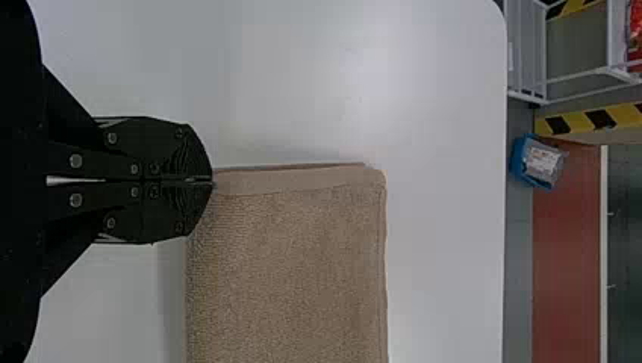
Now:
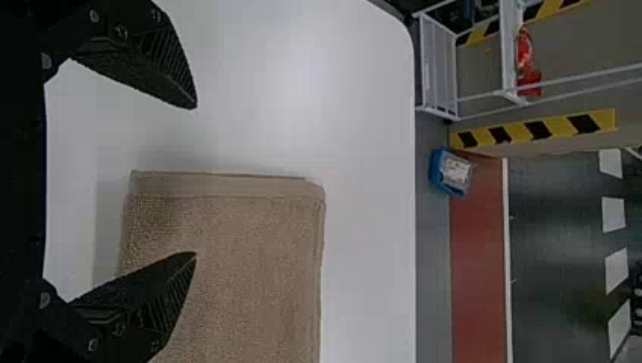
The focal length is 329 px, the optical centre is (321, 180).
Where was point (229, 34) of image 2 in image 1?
[316, 29]
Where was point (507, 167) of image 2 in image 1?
[608, 155]
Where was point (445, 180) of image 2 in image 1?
[529, 171]
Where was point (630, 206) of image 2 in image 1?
out of view
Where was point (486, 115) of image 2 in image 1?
[583, 97]
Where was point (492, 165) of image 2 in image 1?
[588, 154]
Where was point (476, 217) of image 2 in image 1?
[565, 212]
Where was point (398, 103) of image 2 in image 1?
[489, 91]
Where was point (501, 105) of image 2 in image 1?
[604, 84]
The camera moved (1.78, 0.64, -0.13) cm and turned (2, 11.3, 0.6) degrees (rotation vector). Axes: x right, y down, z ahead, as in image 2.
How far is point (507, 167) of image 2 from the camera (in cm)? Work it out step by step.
Same point in image 1: (608, 155)
Lens distortion: small
Corrected for the turn = (608, 155) rotated by (-2, -11.3, -0.6) degrees = (509, 167)
Parallax in x = 509 - 507 = 2 px, too small to triangulate
Estimated depth: about 271.9 cm
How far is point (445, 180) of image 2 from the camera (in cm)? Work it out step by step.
Same point in image 1: (529, 171)
Lens distortion: small
Corrected for the turn = (529, 171) rotated by (-2, -11.3, -0.6) degrees = (447, 181)
Parallax in x = 447 - 445 = 2 px, too small to triangulate
Estimated depth: about 189.1 cm
